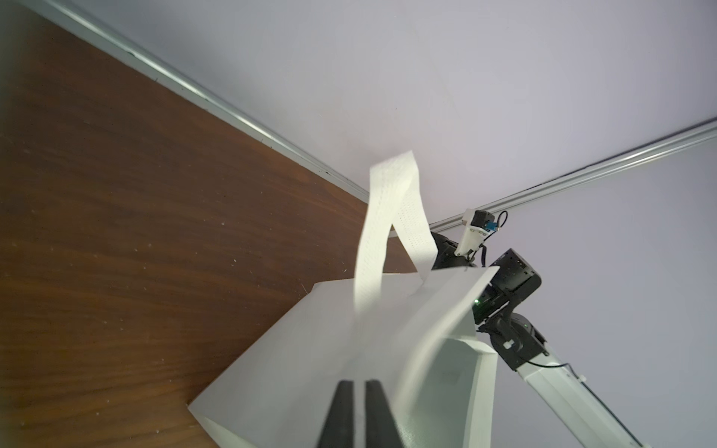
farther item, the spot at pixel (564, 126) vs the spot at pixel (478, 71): the spot at pixel (564, 126)
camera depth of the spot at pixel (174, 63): 357 mm
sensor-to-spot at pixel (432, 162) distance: 605 mm
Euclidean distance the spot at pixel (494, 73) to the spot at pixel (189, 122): 478 mm
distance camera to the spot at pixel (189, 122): 365 mm
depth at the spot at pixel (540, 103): 462 mm
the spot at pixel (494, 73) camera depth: 408 mm
